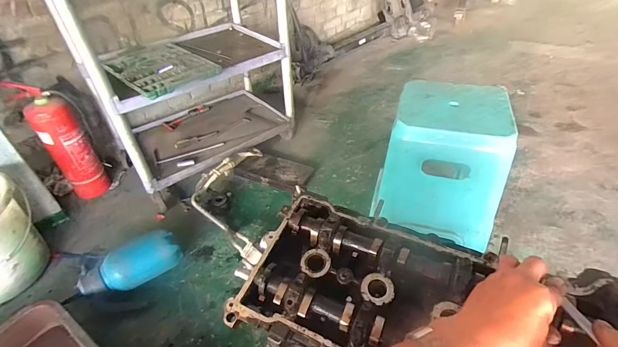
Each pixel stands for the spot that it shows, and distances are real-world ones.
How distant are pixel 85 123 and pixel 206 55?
1.769 ft

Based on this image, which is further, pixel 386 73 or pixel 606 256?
pixel 386 73

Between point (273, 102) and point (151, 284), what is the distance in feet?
4.054

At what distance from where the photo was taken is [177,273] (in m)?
1.051

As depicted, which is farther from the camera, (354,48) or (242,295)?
(354,48)

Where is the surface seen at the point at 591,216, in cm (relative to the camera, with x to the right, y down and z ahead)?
(94.9, 14.4, 109.1)

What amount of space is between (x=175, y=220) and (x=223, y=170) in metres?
0.264

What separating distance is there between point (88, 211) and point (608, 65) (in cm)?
272.5

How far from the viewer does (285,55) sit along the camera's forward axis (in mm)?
1258

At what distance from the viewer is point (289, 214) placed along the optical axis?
0.500 m

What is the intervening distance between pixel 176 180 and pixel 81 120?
423 mm

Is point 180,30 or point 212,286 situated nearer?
point 212,286

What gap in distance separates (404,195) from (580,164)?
90.8cm

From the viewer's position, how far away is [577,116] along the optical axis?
5.371ft

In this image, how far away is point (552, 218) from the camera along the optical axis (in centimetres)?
112.1

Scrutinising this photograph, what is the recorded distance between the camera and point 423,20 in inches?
94.99

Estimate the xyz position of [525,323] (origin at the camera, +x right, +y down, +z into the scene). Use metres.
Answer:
(0.186, 0.129, 0.280)

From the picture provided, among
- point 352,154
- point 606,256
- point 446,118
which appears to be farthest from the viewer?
point 352,154

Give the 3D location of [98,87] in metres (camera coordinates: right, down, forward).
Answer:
(-0.596, -0.244, 0.919)

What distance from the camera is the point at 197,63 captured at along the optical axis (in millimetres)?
1131

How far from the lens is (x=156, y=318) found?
0.967 meters

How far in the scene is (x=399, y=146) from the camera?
2.721 feet

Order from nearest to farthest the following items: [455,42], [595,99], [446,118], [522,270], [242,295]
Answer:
[522,270]
[242,295]
[446,118]
[595,99]
[455,42]
